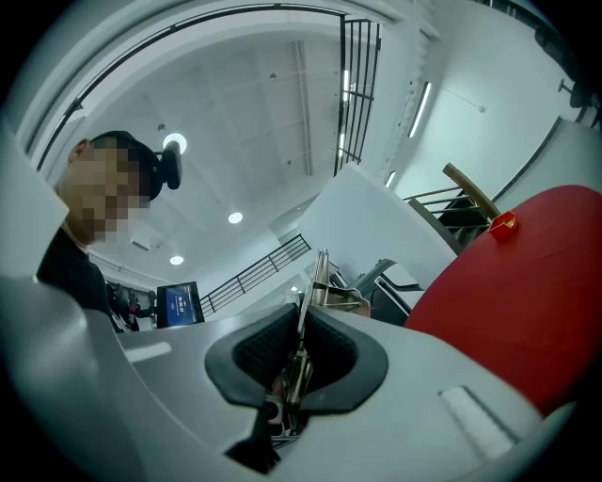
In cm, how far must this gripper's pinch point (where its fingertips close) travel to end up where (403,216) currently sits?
145.5

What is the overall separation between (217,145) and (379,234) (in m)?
5.009

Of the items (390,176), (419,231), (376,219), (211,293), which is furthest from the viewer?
(211,293)

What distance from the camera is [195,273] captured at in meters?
5.539

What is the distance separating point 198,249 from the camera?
220.53 inches

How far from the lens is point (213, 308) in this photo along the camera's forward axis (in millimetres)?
4753

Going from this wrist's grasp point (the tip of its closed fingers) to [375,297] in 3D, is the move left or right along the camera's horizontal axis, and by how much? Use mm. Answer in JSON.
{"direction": "right", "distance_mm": 620}

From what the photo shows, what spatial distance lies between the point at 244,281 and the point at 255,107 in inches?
237.69

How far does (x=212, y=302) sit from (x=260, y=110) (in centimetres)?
708.1

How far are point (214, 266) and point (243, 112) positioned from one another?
5.906 meters

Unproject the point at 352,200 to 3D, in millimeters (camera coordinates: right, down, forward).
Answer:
(647, -458, 1726)

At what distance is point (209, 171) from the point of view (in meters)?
4.063

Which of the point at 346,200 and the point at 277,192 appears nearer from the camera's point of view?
the point at 346,200

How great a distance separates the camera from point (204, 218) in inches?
196.31

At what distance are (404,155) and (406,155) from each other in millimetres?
52

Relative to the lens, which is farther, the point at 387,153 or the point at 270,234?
the point at 270,234

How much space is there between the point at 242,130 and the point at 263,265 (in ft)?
15.627

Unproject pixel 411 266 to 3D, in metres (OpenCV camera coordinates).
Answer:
(1.150, 0.321, 1.258)

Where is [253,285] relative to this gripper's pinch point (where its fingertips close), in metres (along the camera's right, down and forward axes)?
(-1.789, 1.813, 4.955)

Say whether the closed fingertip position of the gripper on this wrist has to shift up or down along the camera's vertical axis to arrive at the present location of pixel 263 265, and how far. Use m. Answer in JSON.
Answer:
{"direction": "down", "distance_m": 1.105}

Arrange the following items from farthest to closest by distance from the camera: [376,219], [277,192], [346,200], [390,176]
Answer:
[277,192] > [390,176] > [346,200] > [376,219]

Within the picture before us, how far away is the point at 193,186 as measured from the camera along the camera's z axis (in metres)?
4.011

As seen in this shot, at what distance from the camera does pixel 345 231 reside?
7.522 ft

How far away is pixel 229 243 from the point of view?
6.167m

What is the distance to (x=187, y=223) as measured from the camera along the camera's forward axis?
4628mm

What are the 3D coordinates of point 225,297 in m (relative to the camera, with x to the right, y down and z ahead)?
(-2.975, 2.385, 4.962)

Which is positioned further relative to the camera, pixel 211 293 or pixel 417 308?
pixel 211 293
